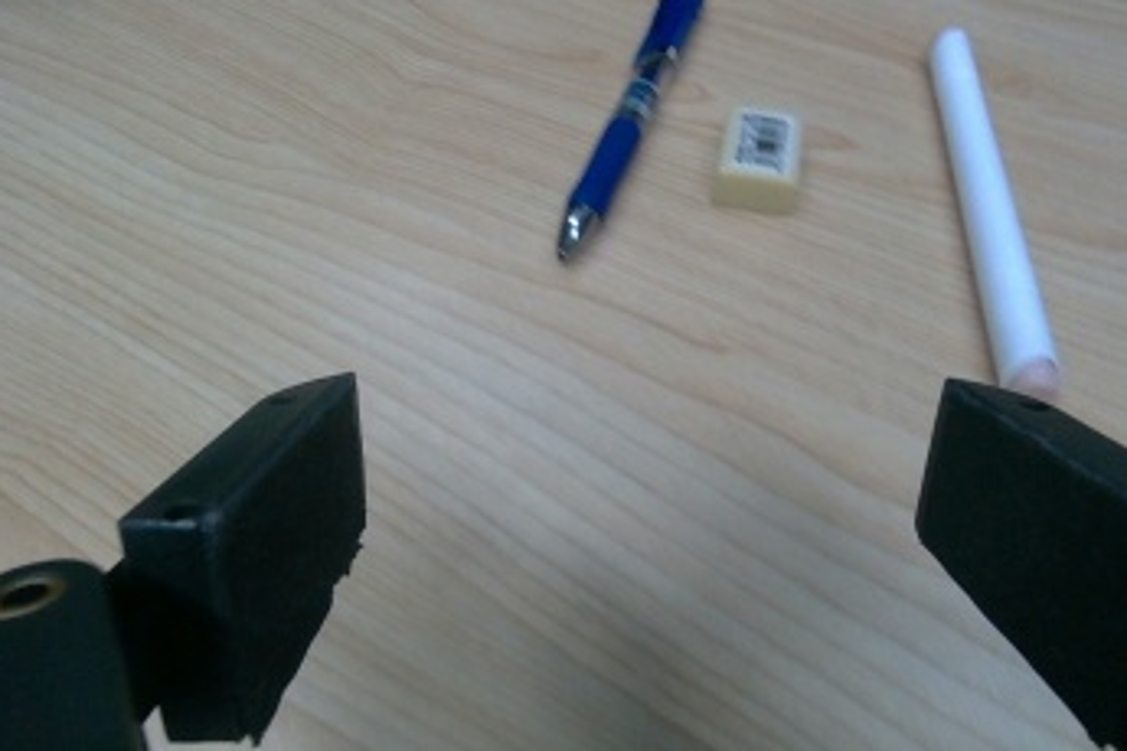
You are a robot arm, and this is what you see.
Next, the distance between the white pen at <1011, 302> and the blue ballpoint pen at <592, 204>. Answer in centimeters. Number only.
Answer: 10.9
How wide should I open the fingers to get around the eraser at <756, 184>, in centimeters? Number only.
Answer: 2.1
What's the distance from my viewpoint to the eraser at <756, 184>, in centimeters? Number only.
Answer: 19.8
